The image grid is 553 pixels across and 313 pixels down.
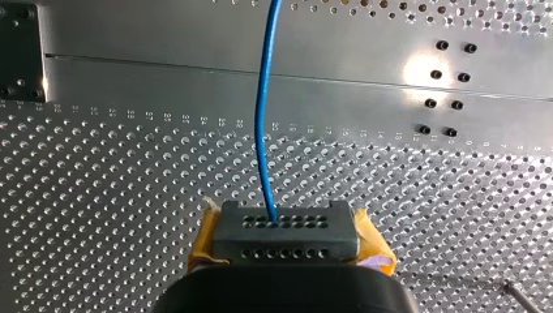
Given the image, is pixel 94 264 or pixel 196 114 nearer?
pixel 196 114

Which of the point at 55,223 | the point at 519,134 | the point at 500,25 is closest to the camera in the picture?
the point at 500,25

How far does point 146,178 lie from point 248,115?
5.52 inches

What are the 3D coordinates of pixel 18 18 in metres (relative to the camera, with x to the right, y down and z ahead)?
(-0.265, -0.152, 0.400)

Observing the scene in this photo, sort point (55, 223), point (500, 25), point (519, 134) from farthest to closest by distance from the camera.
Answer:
point (55, 223) → point (519, 134) → point (500, 25)

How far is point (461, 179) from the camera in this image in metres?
0.462

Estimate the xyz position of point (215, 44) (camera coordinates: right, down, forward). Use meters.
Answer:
(-0.066, -0.129, 0.413)

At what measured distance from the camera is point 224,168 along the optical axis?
1.492 ft

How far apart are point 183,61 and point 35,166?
211mm

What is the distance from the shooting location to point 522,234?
1.581ft

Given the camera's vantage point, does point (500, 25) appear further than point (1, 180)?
No

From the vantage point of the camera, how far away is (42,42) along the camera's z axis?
410mm

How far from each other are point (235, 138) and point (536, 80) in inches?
13.15

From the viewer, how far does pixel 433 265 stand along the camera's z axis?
0.495 m

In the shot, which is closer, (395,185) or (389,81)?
(389,81)

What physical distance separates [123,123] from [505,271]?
498 mm

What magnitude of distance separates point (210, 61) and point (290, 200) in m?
0.181

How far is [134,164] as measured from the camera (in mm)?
452

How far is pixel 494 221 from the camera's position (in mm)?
477

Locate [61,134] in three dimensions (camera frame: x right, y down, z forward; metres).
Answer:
(-0.242, -0.036, 0.441)

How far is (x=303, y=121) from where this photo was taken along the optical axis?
43.8cm

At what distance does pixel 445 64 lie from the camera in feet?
1.379

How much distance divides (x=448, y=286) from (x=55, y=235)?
1.618ft
